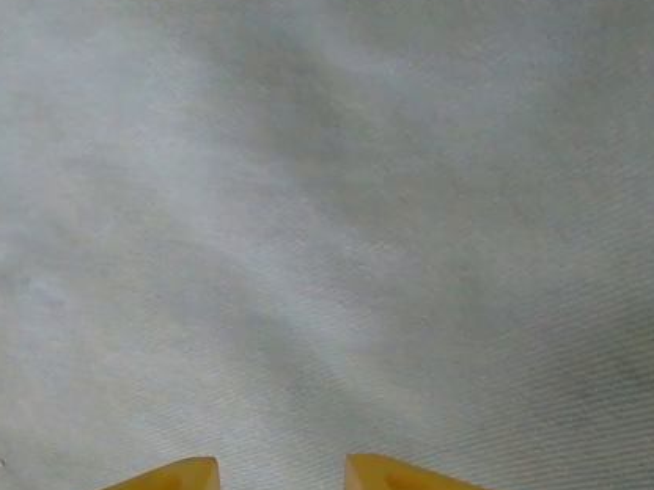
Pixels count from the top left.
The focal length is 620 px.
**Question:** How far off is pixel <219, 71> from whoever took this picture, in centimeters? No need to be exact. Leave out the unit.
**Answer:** 15

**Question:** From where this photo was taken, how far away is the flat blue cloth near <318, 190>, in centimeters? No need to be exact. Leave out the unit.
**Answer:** 15

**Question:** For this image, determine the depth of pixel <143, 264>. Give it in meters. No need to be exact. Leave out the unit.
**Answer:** 0.18

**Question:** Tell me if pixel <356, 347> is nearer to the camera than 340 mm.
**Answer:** yep

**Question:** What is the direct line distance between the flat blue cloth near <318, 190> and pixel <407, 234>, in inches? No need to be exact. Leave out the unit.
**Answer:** 1

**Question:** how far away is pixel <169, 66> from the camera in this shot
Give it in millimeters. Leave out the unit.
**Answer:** 159

